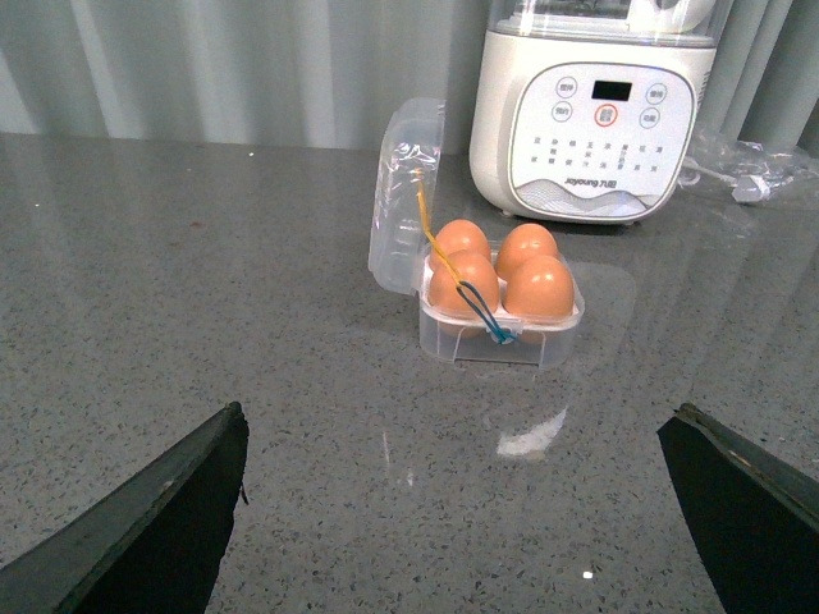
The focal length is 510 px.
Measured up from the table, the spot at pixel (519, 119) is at 7.6 centimetres.
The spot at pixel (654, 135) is 7.5 centimetres above the table.
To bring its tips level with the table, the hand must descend 11.3 centimetres.
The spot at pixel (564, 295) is 3.5 centimetres above the table.
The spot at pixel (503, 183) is 2.2 centimetres above the table.
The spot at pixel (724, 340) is 0.0 centimetres above the table.
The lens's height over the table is 18.9 centimetres.
